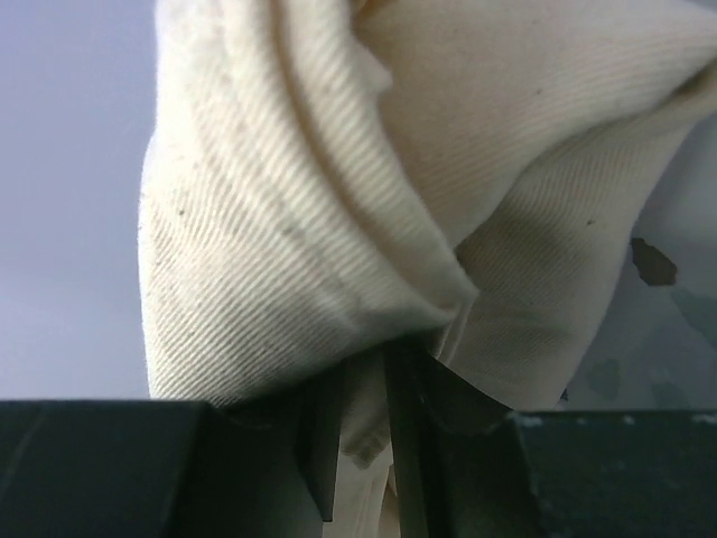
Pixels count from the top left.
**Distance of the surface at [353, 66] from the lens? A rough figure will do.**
About 0.07 m from the camera.

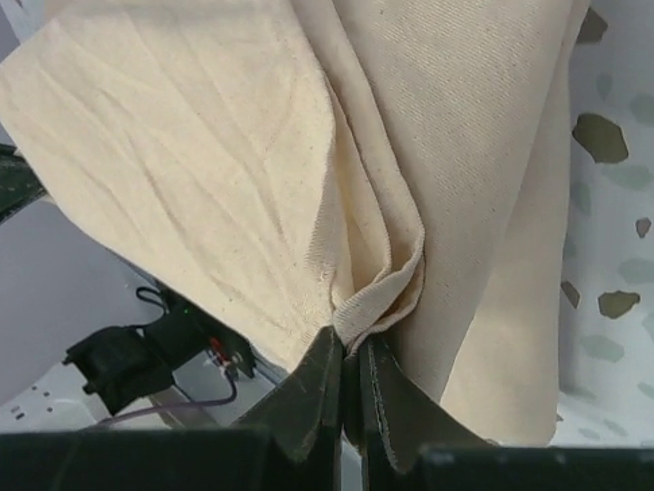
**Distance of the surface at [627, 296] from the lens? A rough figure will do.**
About 0.20 m from the camera.

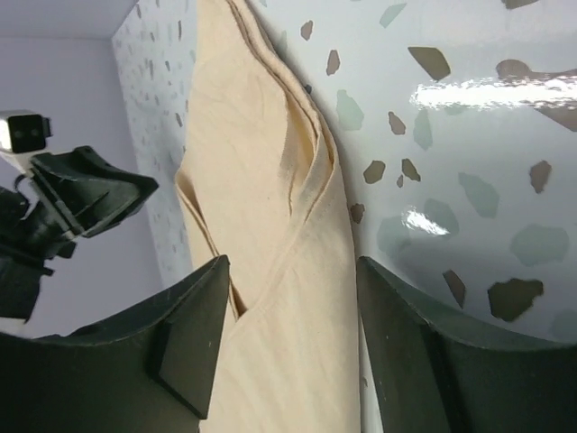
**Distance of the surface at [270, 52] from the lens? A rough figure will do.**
About 0.18 m from the camera.

